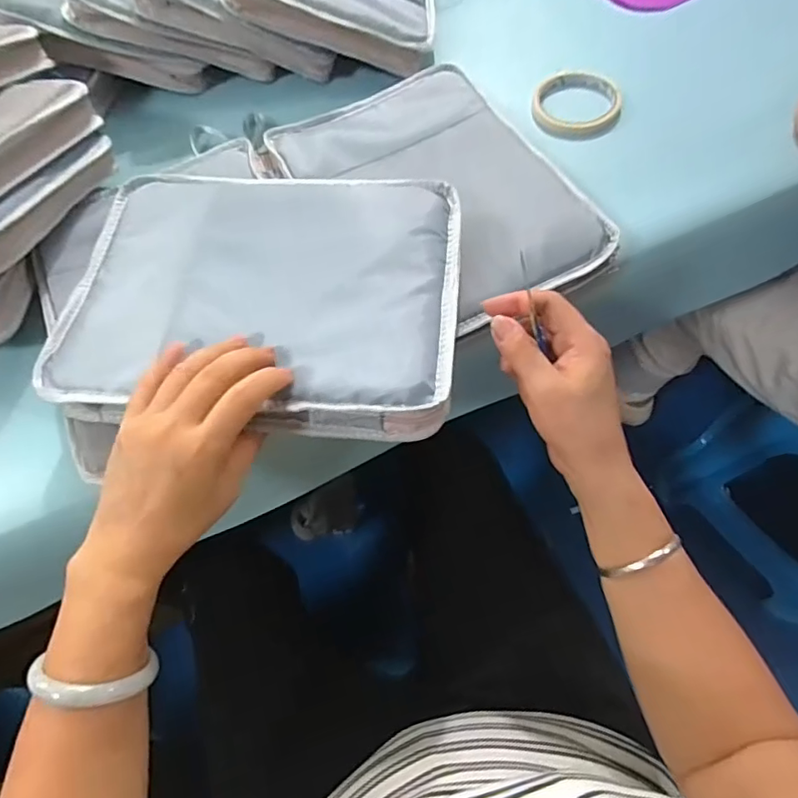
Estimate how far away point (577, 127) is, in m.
0.540
